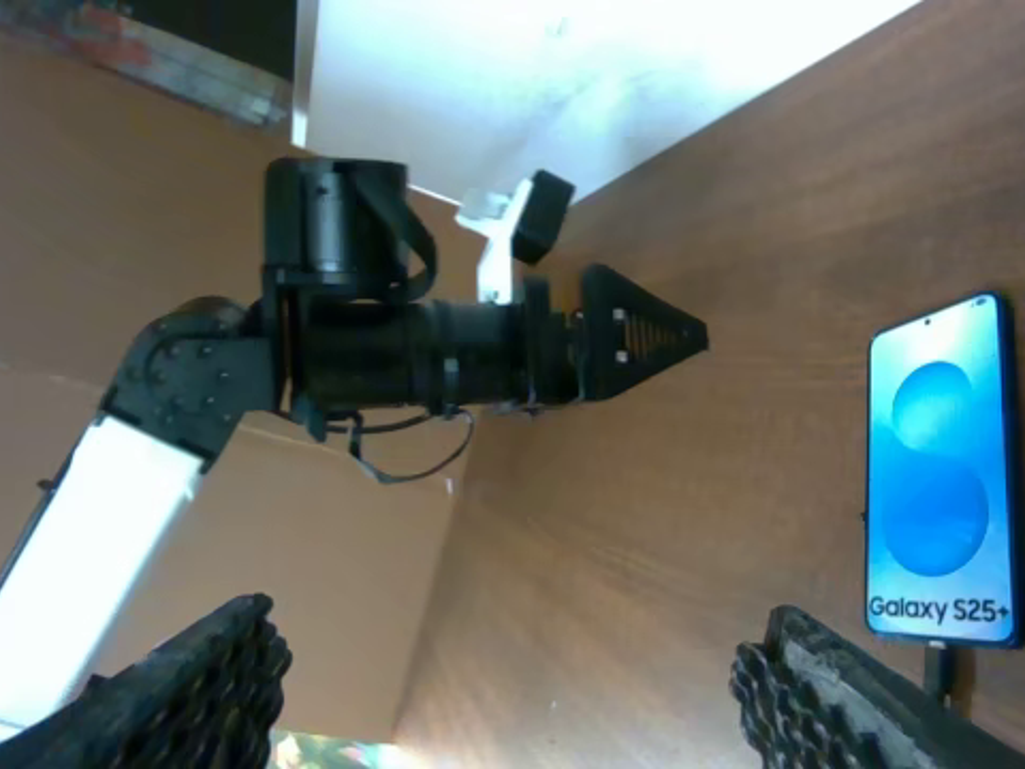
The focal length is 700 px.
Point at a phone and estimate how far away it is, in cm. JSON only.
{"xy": [942, 515], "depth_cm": 31.0}
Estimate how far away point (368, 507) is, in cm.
102.0
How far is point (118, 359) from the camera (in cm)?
88.7
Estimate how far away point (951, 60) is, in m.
0.394
